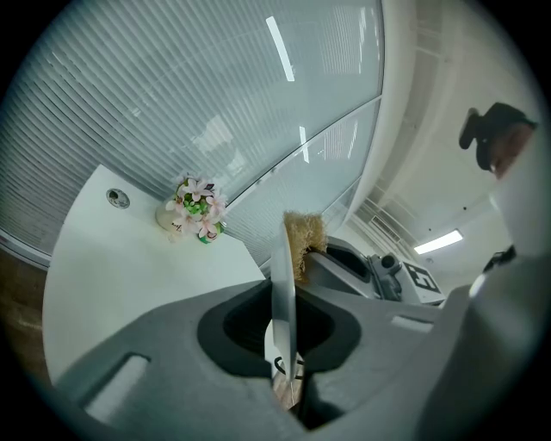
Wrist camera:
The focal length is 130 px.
Which one is closer up, the surface at column 358, row 231 or the surface at column 255, row 121?
The surface at column 255, row 121

I'm wondering how far the surface at column 358, row 231 is from the surface at column 338, row 177. I need it in inches.
117.5 inches

Distance of the surface at column 255, row 121 relative to the surface at column 195, row 119? I need it in inches.
8.5 inches

Now find how far the surface at column 238, row 151 is from the surface at column 153, row 239. I need it in inches.
16.5 inches

